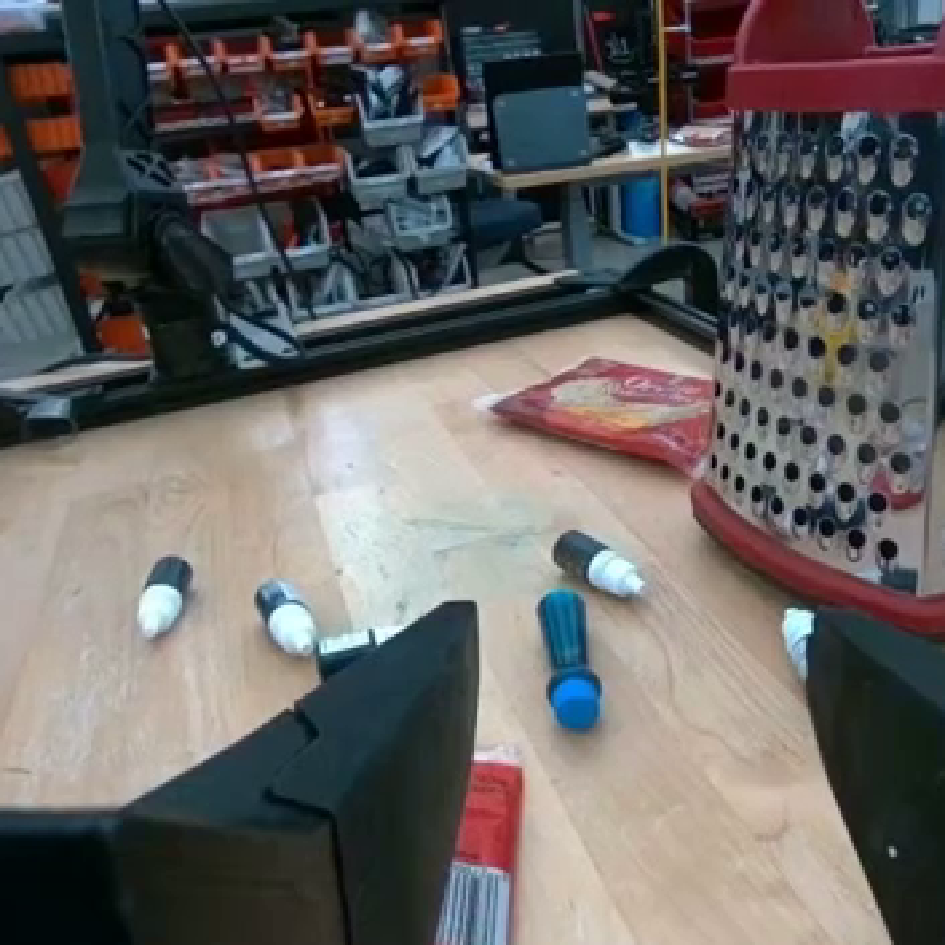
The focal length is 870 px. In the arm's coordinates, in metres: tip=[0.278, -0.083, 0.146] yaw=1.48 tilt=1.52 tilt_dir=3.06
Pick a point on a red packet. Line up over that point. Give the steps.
Red packet: at (619, 405)
Spot straight below the gripper: below the picture
Error right in the picture ≈ 0.017 m
Error up in the picture ≈ 0.419 m
Picture right, in the arm's axes = (cos(yaw), sin(yaw)) = (cos(1.48), sin(1.48)) = (0.091, 0.996)
Picture up, in the arm's axes = (-sin(yaw), cos(yaw)) = (-0.996, 0.091)
Move = error right * picture right + error up * picture up = 0.017 * (0.091, 0.996) + 0.419 * (-0.996, 0.091) = (-0.416, 0.055) m
New position = tip + move = (0.278, -0.083) + (-0.416, 0.055) = (-0.138, -0.028) m
Length of the move = sqrt((-0.416)^2 + 0.055^2) = 0.420 m
Lined up already (within 0.02 m)? 0.420 >= 0.02, so no
